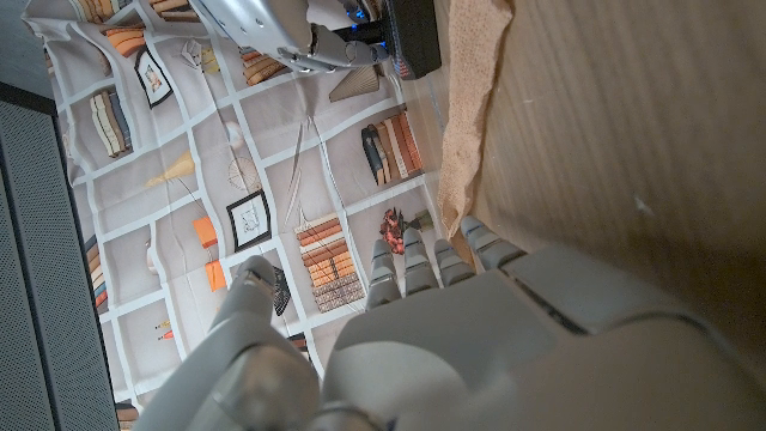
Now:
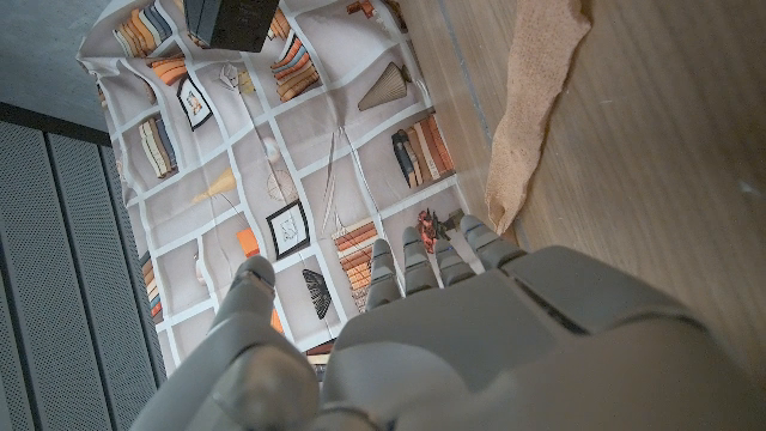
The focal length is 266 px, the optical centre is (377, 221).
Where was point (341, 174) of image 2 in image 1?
[308, 166]
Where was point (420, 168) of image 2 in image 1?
[389, 165]
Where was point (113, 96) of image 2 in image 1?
[61, 63]
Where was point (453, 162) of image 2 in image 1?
[421, 161]
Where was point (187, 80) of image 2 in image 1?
[145, 53]
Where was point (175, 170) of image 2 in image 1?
[129, 150]
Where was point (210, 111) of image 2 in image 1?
[170, 89]
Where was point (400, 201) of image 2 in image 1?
[366, 198]
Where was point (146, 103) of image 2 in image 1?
[100, 74]
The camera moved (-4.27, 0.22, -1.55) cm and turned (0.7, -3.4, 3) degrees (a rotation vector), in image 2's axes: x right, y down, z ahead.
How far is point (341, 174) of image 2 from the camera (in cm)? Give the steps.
Match in image 1: (308, 166)
Lens distortion: small
Without the rotation = (308, 166) rotated by (-0.7, 3.4, -3) degrees = (322, 173)
Disparity in x = 322 - 341 = -19 px
Pixels from centre = 322 - 377 = -55 px
Depth = (focal length * move right - pixels from centre * move ahead) / disparity = (266 * (-4.27) - (-55) * (-1.55)) / (-19) = (-1135.82 - 85.25) / (-19) = -1221.07 / (-19) = 64.3 cm
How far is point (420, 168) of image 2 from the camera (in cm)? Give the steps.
Match in image 1: (389, 165)
Lens distortion: small
Without the rotation = (389, 165) rotated by (-0.7, 3.4, -3) degrees = (402, 167)
Disparity in x = 402 - 420 = -18 px
Pixels from centre = 402 - 377 = 25 px
Depth = (focal length * move right - pixels from centre * move ahead) / disparity = (266 * (-4.27) - 25 * (-1.55)) / (-18) = (-1135.82 - (-38.75)) / (-18) = -1097.07 / (-18) = 60.9 cm
